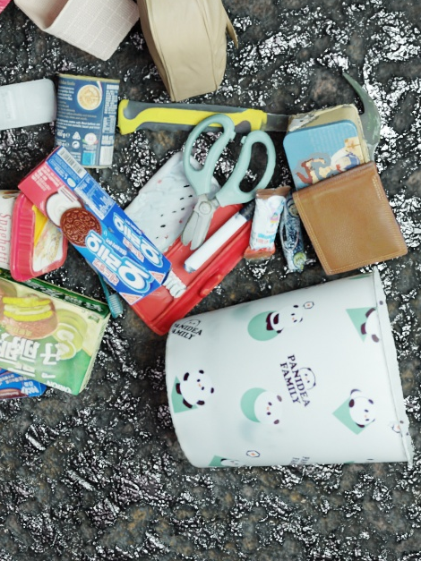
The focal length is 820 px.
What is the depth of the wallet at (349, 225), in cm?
94.8
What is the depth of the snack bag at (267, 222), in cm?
99.5
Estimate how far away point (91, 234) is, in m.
0.970
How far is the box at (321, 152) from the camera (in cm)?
97.5
